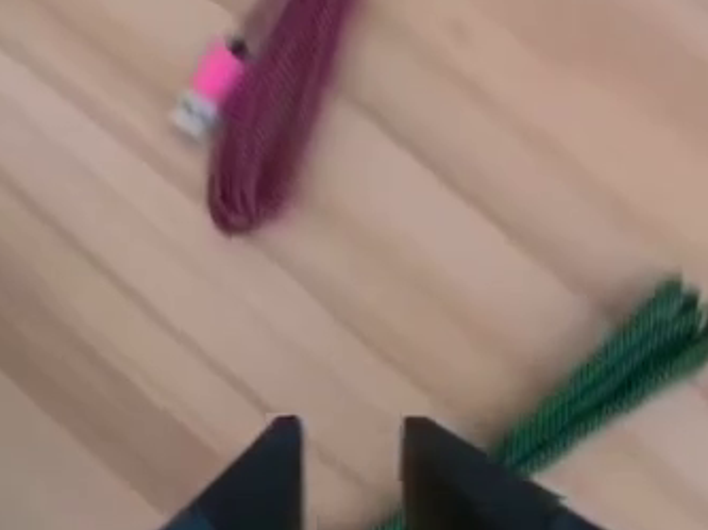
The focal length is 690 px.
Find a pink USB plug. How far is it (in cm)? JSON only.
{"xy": [222, 64], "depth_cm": 22.5}
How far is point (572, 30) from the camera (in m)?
0.22
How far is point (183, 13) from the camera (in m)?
0.23
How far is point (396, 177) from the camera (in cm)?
22.6
